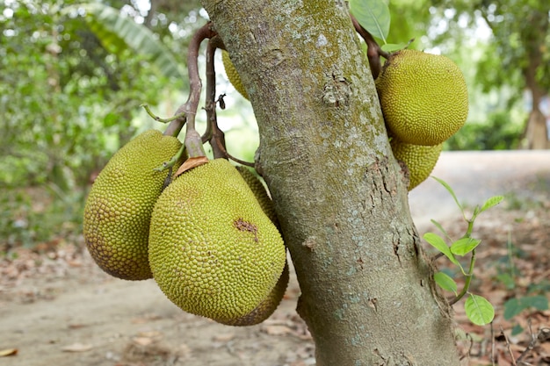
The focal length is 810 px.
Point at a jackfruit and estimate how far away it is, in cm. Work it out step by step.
Location: (213, 243)
Opposite edges: (194, 168), (235, 320)
Size in the image = √((235 − 194)² + (320 − 168)²) = 157 px
True size ≈ 31.1 cm
Depth = focal length × true size / size in the image = 810 × 31.1 / 157 = 160.5 cm
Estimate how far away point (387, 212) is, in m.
1.704
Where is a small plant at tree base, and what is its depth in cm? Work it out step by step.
Location: (460, 250)
Opposite edges: (445, 182), (473, 322)
Size in the image = √((473 − 445)² + (322 − 182)²) = 143 px
True size ≈ 31.0 cm
Depth = focal length × true size / size in the image = 810 × 31.0 / 143 = 175.6 cm
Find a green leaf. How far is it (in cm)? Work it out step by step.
Location: (524, 305)
Opposite edges: (504, 310), (547, 299)
Size in the image = √((547 − 504)² + (310 − 299)²) = 44 px
True size ≈ 13.5 cm
Depth = focal length × true size / size in the image = 810 × 13.5 / 44 = 248.5 cm
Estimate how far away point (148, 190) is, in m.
1.772
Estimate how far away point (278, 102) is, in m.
1.680
